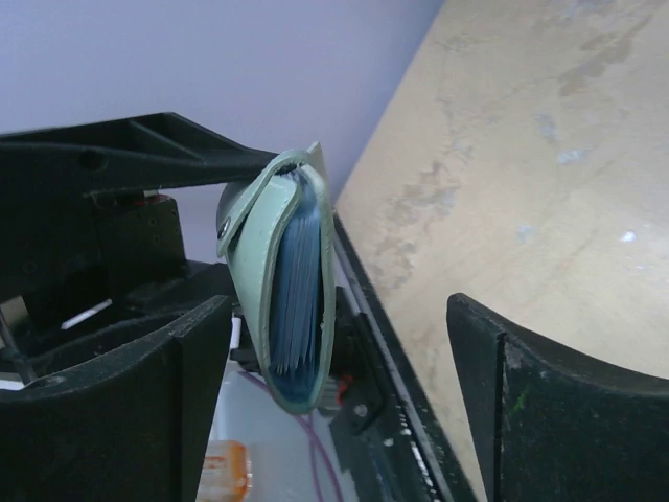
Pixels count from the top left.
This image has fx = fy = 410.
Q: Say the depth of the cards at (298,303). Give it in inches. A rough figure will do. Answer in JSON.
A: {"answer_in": 6}
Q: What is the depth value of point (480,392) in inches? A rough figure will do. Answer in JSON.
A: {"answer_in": 3}
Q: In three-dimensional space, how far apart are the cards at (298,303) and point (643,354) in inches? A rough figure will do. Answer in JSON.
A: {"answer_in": 9}
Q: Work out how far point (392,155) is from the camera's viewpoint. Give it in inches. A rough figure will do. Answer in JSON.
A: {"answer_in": 22}
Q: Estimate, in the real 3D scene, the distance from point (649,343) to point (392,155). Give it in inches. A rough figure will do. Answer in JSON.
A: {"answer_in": 15}
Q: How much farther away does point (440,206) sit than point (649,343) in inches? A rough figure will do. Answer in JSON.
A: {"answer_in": 8}
